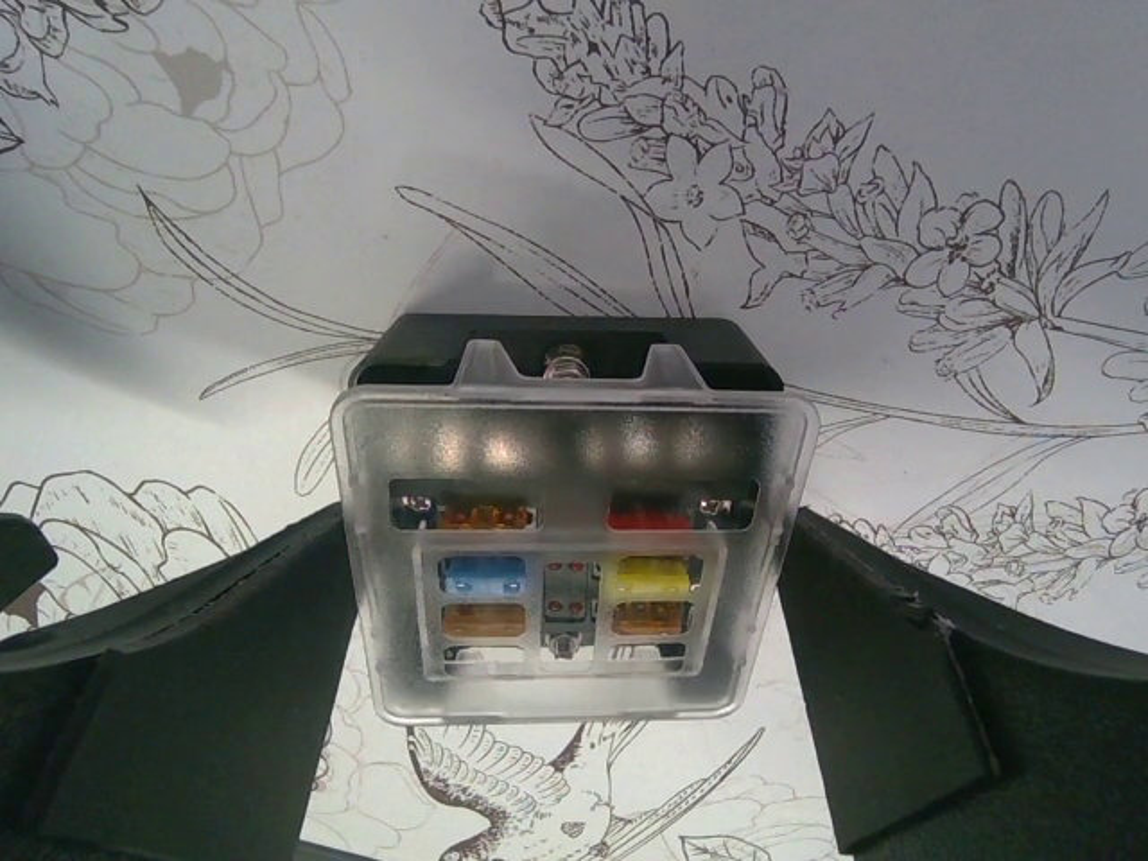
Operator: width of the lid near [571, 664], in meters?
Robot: 0.085
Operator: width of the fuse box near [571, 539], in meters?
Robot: 0.086
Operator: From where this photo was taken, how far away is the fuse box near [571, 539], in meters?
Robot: 0.138
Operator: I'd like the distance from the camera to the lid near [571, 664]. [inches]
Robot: 6.0
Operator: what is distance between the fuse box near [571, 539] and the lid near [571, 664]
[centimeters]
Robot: 3.4
